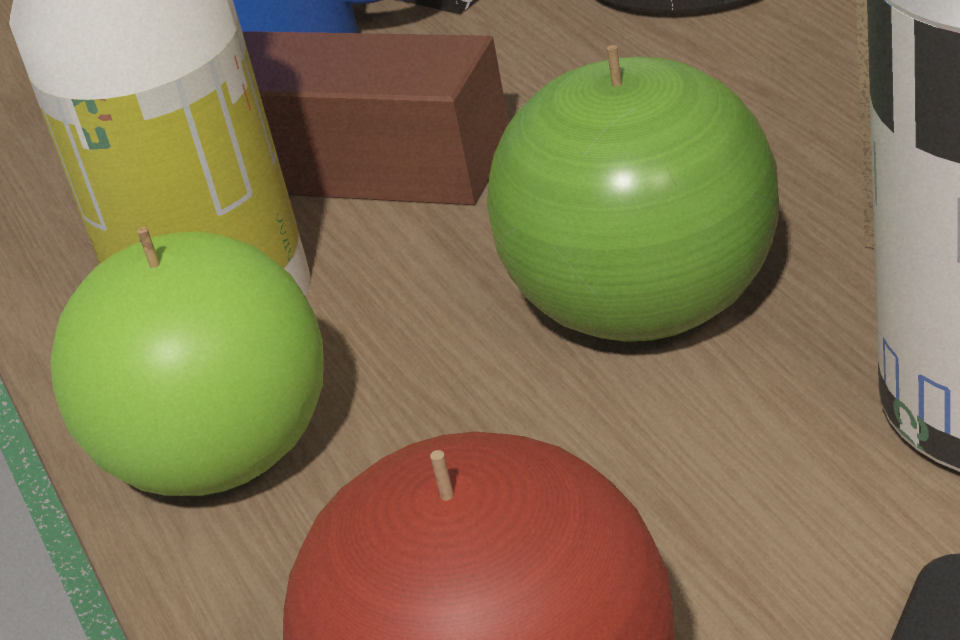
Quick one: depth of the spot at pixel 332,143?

around 51.3 centimeters

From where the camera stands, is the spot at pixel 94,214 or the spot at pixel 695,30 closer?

the spot at pixel 94,214

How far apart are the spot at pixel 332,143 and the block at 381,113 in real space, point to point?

around 2.2 centimeters

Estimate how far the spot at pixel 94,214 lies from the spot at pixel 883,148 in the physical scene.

around 21.1 centimeters

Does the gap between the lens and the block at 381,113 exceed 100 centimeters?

no

